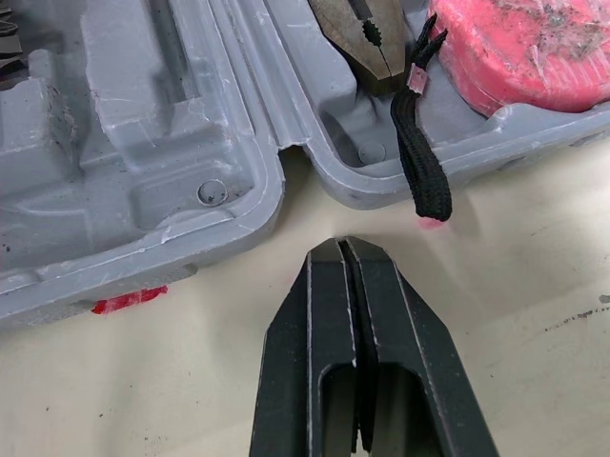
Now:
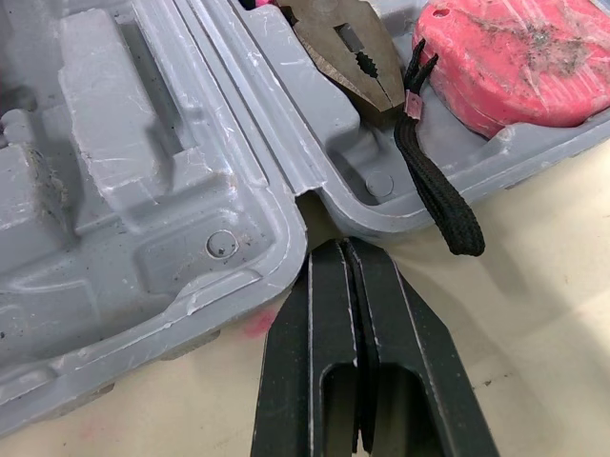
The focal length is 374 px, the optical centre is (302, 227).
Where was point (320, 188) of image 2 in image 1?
[305, 145]
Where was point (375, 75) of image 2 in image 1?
[378, 44]
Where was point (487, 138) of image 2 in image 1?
[487, 117]
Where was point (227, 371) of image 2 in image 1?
[199, 308]
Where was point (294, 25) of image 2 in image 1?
out of view
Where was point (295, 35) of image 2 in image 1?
[307, 1]
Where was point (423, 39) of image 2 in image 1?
[435, 13]
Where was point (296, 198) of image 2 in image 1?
[280, 151]
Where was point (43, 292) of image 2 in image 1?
[46, 216]
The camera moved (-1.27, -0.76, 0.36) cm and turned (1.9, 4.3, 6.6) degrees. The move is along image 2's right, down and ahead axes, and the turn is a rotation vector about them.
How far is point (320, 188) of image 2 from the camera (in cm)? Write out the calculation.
Same point in image 1: (305, 145)
Lens distortion: small
Without the rotation = (305, 145) rotated by (-1.9, -4.3, -6.6) degrees = (268, 159)
Disparity in x = 268 - 320 = -52 px
Pixels from centre = 268 - 302 = -34 px
Depth = (focal length * move right - pixels from centre * move ahead) / disparity = (374 * (-1.27) - (-34) * 0.36) / (-52) = (-474.98 - (-12.24)) / (-52) = -462.74 / (-52) = 8.9 cm
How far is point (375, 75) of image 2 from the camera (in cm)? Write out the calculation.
Same point in image 1: (378, 44)
Lens distortion: small
Without the rotation = (378, 44) rotated by (-1.9, -4.3, -6.6) degrees = (328, 55)
Disparity in x = 328 - 375 = -47 px
Pixels from centre = 328 - 302 = 26 px
Depth = (focal length * move right - pixels from centre * move ahead) / disparity = (374 * (-1.27) - 26 * 0.36) / (-47) = (-474.98 - 9.36) / (-47) = -484.34 / (-47) = 10.3 cm
